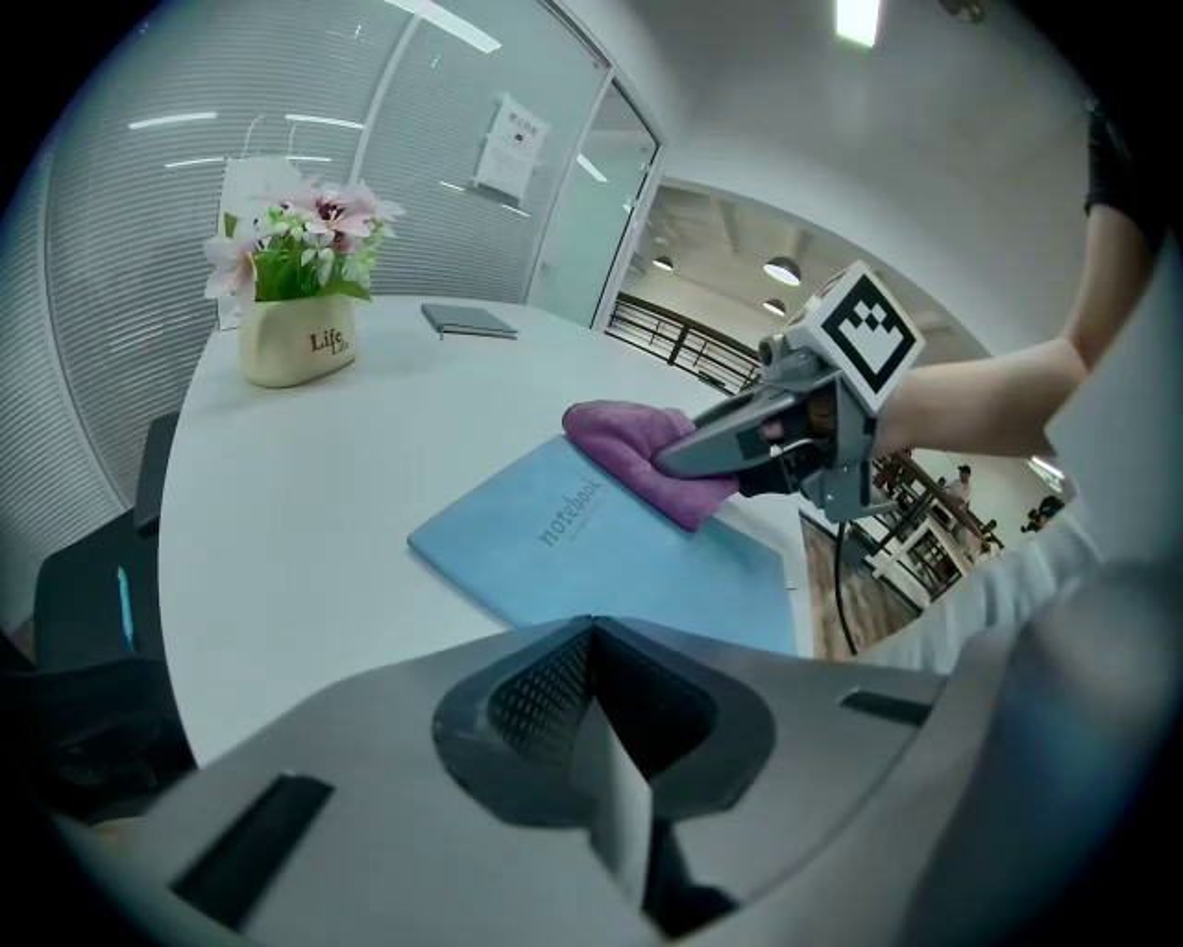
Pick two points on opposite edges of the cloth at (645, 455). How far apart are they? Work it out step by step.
Physical span ≈ 7.3 cm
Opposite edges: (622, 485), (681, 411)
Span in pixels = √((681 - 622)² + (485 - 411)²) = 95 px
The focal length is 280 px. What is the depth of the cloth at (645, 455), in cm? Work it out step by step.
Distance from the camera = focal length · physical span / span in pixels = 280 · 7.3 / 95 = 21.5 cm
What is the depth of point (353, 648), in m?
0.076
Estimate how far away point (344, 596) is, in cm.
8.9
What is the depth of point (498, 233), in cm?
118.5
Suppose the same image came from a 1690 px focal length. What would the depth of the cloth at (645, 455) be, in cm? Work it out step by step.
Distance from the camera = focal length · physical span / span in pixels = 1690 · 7.3 / 95 = 129.9 cm
